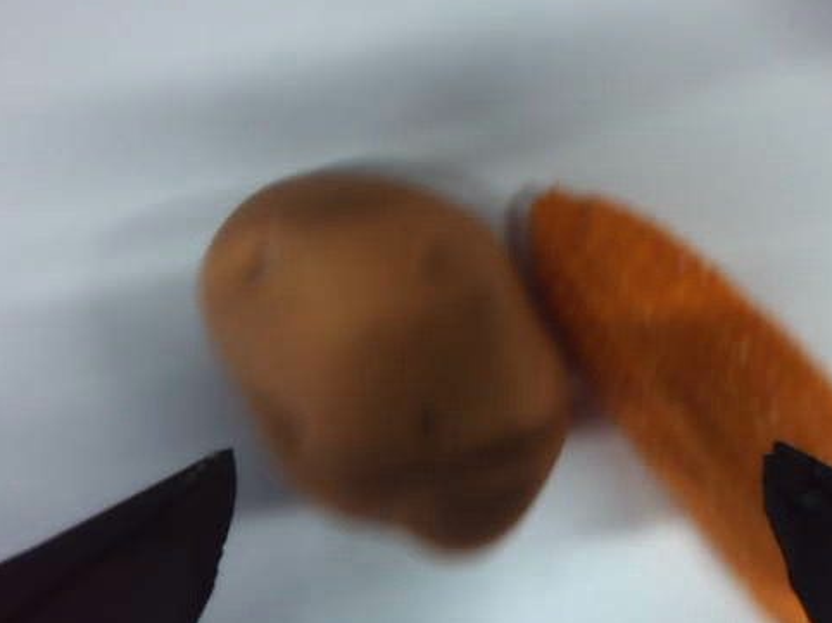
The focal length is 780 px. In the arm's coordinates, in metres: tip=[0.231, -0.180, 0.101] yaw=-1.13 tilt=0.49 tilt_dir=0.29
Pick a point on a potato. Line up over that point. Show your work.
Potato: pixel (392, 358)
Where the gripper would land: (492, 464)
Gap right in the image: about -0.020 m
Gap up in the image: about 0.021 m
Image right, in the arm's axes = (cos(yaw), sin(yaw)) = (cos(-1.13), sin(-1.13)) = (0.427, -0.904)
Image up, in the arm's axes = (-sin(yaw), cos(yaw)) = (0.904, 0.427)
Move = gap right * image right + gap up * image up = -0.020 * (0.427, -0.904) + 0.021 * (0.904, 0.427) = (0.010, 0.027) m
New position = tip + move = (0.231, -0.180) + (0.010, 0.027) = (0.241, -0.153) m
Length of the move = sqrt(0.010^2 + 0.027^2) = 0.029 m
Lined up before the move (within 0.02 m)? 0.029 >= 0.02, so no
